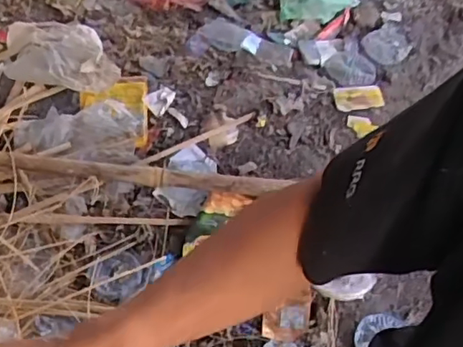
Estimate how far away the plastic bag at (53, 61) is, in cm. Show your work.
Edge pixels: (6, 52), (120, 70)
Real size ≈ 22.6 cm
Size in the image = √((120 - 6)² + (70 - 52)²) = 115 px
Focal length ≈ 570 px
Distance from the camera = focal length × real size / size in the image = 570 × 22.6 / 115 = 112.0 cm
